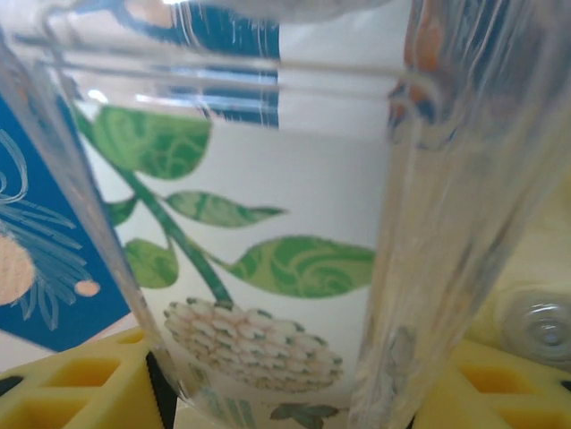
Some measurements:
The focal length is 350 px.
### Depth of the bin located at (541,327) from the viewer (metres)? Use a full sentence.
The distance between the lens and the bin located at (541,327) is 0.216 meters.

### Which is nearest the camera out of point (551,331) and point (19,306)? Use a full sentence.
The nearer to the camera, of point (551,331) and point (19,306), is point (551,331).

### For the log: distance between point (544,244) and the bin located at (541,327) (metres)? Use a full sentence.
The actual distance between point (544,244) and the bin located at (541,327) is close to 0.061 meters.

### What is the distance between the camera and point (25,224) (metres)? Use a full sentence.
The depth at point (25,224) is 0.474 meters.

